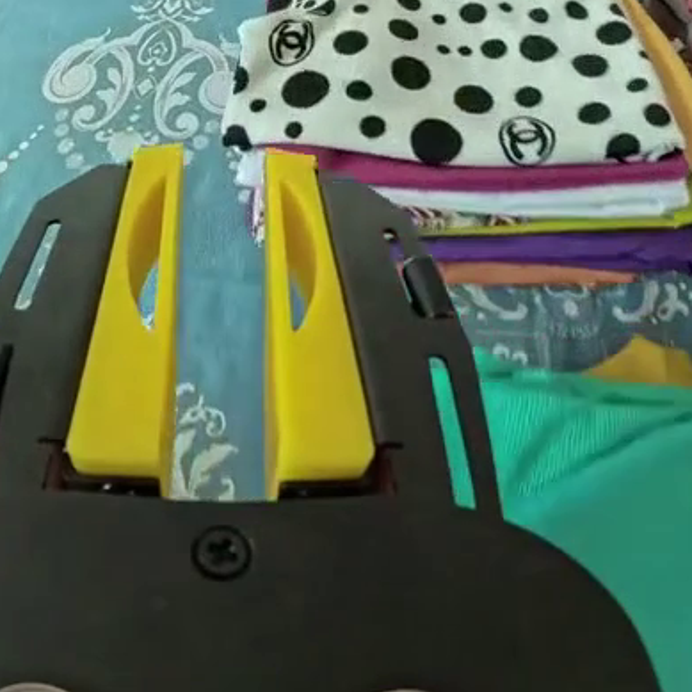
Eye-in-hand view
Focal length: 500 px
please estimate depth for the spot at (379, 2)
315 mm
please estimate depth for the spot at (465, 184)
303 mm
please estimate depth for the spot at (436, 196)
312 mm
please estimate depth for the spot at (360, 144)
288 mm
please estimate depth for the spot at (239, 127)
292 mm
please estimate depth for the spot at (424, 114)
295 mm
Length of the straight line joining the spot at (436, 196) and the spot at (465, 184)?
20 mm
